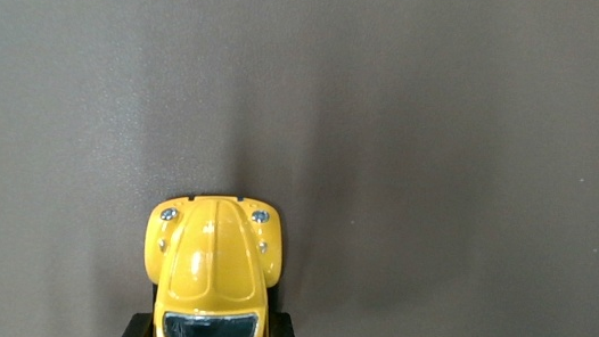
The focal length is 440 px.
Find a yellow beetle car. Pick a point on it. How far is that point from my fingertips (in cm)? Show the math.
Where the fingertips would meet: pixel (210, 336), depth ≈ 16.4 cm
Yellow beetle car: pixel (213, 253), depth ≈ 14.5 cm
Ahead = object depth - fingertip depth = 14.5 - 16.4 = -1.9 cm
Right of the fingertips ≈ 0.2 cm
Down from the fingertips ≈ -3.5 cm
Distance = √(ahead² + right² + down²) = √((-1.9)² + 0.2² + (-3.5)²) = 4.0 cm
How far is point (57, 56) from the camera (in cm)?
16.2
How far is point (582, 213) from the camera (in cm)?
16.4
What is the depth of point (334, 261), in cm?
16.7
